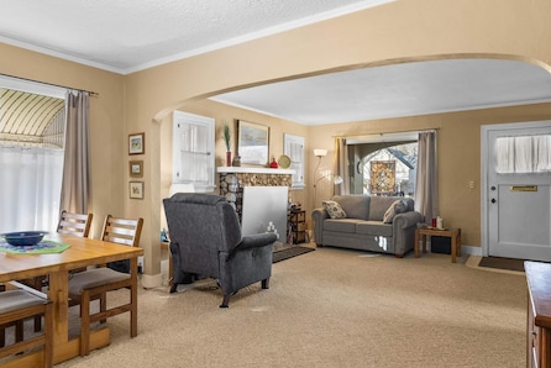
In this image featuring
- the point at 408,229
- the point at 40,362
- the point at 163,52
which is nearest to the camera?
the point at 40,362

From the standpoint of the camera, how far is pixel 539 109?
6.25 metres

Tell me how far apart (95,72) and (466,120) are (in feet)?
19.7

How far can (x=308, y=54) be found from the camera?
121 inches

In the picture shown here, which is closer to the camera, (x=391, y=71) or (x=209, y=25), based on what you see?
(x=209, y=25)

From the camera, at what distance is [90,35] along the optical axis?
3304 millimetres

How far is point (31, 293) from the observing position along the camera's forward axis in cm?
243

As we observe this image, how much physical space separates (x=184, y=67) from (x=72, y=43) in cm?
111

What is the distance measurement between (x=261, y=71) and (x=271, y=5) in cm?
61

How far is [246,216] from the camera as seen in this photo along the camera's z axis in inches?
243

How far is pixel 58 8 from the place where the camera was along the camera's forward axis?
2.74 m

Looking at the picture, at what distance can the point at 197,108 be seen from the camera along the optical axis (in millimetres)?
5487

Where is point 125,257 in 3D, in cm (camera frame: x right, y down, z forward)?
(-105, 51, 254)

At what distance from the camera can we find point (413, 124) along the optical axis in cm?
727

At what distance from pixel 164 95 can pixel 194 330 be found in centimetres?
244

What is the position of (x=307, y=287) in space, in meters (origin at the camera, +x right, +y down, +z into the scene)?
(0.35, 1.19, 4.39)

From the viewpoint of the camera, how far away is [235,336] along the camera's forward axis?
2947 millimetres

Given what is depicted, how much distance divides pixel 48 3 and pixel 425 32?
2.75 meters

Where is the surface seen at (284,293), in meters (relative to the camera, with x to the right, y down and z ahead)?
(0.09, 1.19, 4.13)

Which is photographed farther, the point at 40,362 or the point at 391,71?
the point at 391,71

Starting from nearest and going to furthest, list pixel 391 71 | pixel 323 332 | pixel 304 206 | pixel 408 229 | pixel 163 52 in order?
pixel 323 332
pixel 163 52
pixel 391 71
pixel 408 229
pixel 304 206

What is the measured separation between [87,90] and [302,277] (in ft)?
11.2

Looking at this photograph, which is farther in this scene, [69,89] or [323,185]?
[323,185]
